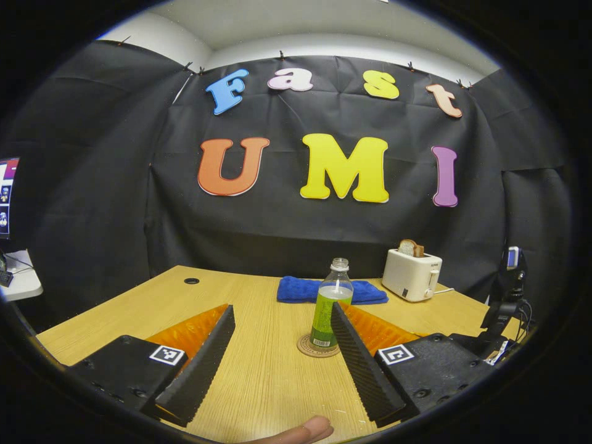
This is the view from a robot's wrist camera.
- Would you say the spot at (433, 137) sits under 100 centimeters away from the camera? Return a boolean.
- True
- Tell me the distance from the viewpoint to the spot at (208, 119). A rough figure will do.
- 72 centimeters
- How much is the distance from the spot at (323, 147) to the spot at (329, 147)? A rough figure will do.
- 2 centimeters
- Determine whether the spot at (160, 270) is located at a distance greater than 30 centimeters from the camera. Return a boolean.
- True
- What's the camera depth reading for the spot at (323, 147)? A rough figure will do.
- 67 centimeters
